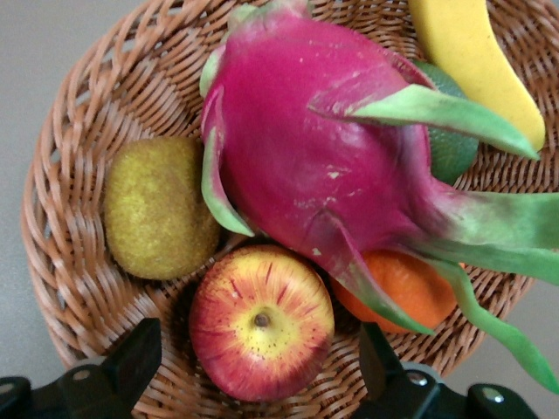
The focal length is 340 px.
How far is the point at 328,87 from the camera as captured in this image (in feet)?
0.41

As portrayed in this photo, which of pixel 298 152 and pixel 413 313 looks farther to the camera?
pixel 413 313

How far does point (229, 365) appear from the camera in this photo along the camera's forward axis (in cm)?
14.5

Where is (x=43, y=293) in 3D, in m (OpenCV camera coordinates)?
(-0.092, 0.031, 0.129)

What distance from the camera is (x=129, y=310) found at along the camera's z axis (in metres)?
0.16

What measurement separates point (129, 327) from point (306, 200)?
3.93 inches

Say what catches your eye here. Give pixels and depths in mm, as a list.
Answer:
- apple (262, 321): 152 mm
- brown kiwi (157, 208): 143 mm

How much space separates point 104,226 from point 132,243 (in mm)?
21

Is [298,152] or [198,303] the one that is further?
[198,303]

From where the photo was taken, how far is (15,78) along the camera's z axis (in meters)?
0.19

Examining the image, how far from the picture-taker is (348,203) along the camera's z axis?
5.11 inches

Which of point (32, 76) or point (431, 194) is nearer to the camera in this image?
point (431, 194)

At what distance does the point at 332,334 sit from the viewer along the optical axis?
0.518ft

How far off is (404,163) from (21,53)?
0.700ft

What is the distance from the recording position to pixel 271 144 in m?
0.13

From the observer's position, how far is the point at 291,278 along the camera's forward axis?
0.15 metres

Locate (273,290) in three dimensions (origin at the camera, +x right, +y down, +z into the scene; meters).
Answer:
(-0.004, 0.034, 0.148)
